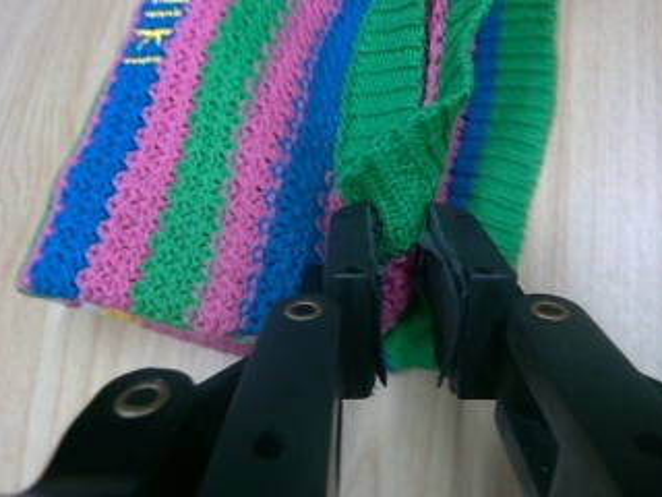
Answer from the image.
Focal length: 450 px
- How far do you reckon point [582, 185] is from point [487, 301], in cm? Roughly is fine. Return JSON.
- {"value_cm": 6}
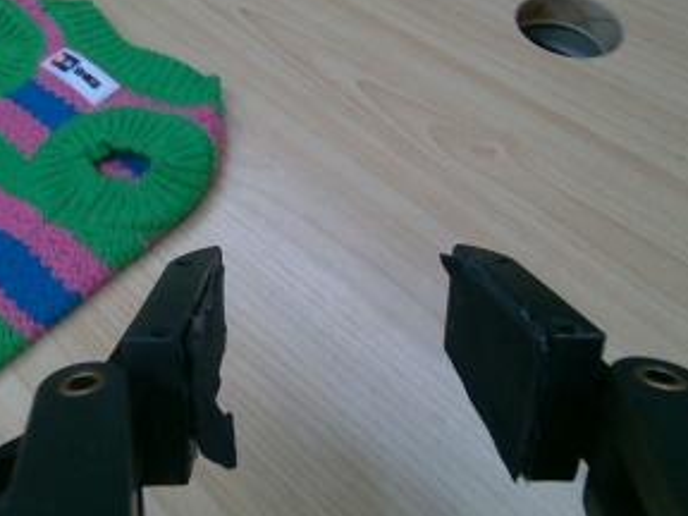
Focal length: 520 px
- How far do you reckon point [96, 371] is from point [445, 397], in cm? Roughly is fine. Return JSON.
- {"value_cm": 12}
